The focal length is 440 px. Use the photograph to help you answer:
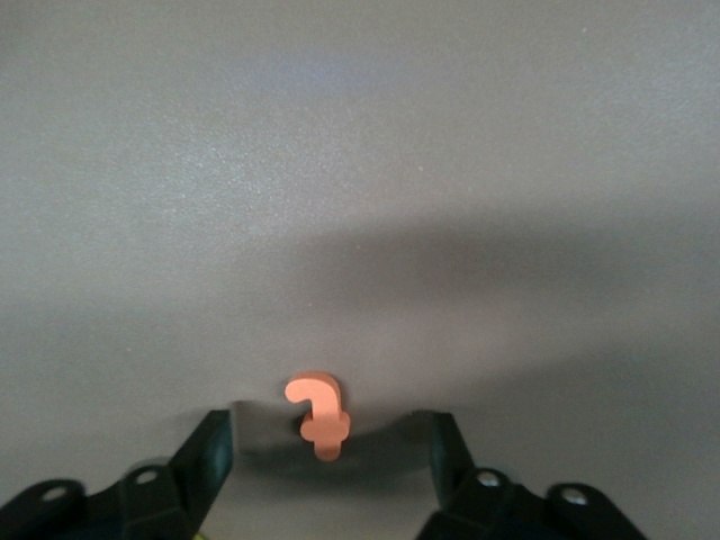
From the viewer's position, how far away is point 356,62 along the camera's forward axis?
0.14m

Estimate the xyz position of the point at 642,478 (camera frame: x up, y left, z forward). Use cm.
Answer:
(-7.4, -10.0, 15.4)

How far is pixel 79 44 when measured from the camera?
0.484ft

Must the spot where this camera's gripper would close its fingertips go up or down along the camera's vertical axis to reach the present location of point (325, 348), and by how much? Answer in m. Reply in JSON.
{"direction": "up", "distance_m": 0.033}

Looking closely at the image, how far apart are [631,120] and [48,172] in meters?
0.20

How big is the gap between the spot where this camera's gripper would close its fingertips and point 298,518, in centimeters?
3.7

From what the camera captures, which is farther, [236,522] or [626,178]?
[236,522]

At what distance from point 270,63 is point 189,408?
0.414ft

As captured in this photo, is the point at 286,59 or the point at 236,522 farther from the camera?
the point at 236,522

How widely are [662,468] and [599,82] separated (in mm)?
135

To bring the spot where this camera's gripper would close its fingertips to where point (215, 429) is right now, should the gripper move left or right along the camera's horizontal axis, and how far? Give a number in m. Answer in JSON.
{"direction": "left", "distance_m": 0.038}

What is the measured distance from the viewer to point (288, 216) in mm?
150

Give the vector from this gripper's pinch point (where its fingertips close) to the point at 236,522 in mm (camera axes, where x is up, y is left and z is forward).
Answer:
(-37, 38, 2)

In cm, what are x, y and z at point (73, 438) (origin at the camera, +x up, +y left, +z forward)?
(-6.4, 11.1, 16.6)

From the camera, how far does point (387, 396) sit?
15.6 centimetres

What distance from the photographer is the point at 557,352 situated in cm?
15.0

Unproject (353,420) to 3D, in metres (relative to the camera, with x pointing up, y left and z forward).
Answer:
(-0.054, 0.003, 0.158)

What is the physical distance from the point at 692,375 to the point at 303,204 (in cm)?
14.6

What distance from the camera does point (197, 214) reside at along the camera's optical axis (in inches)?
5.99

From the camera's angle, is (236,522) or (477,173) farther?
(236,522)

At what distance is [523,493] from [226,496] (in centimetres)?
11.3

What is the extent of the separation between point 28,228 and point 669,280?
0.23 m

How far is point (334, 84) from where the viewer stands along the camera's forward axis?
144mm

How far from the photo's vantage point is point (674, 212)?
0.466ft

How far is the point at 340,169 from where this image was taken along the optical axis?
14.7 cm
